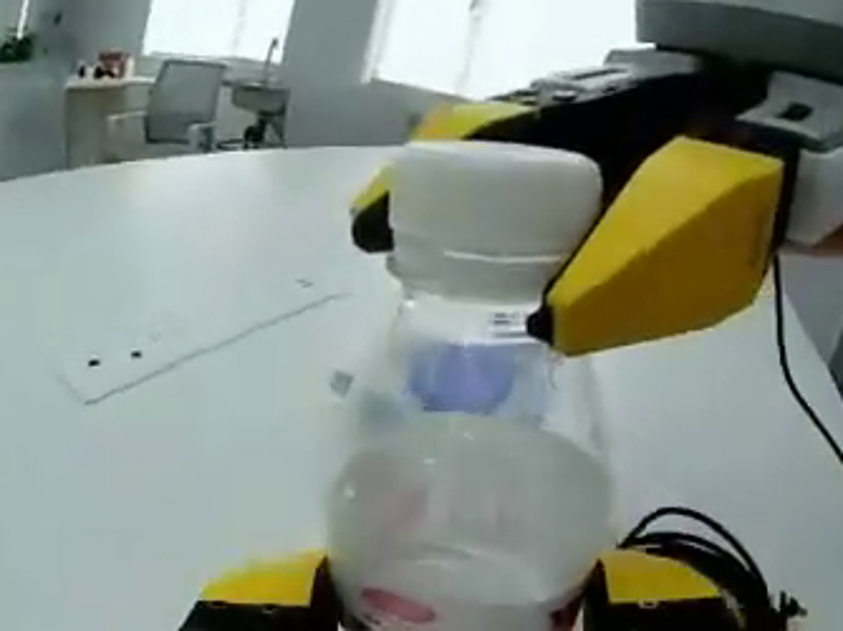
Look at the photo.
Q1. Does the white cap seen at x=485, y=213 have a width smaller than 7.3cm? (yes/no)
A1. yes

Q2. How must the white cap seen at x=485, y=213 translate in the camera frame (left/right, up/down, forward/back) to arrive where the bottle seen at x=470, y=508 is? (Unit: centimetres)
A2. left: 0.2cm; down: 4.4cm; forward: 0.9cm

